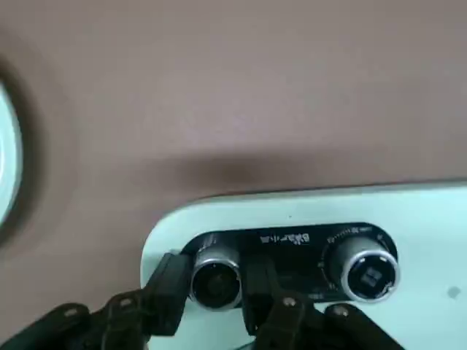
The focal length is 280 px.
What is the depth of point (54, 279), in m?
0.23
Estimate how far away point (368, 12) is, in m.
0.21
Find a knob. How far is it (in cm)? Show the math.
Pixel: (365, 271)
Endpoints: (343, 291), (385, 248)
Apparent size = √((385 - 343)² + (291 - 248)²) = 60 px
Real size ≈ 3.3 cm
Depth = focal length × real size / apparent size = 280 × 3.3 / 60 = 15.4 cm
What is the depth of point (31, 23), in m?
0.21
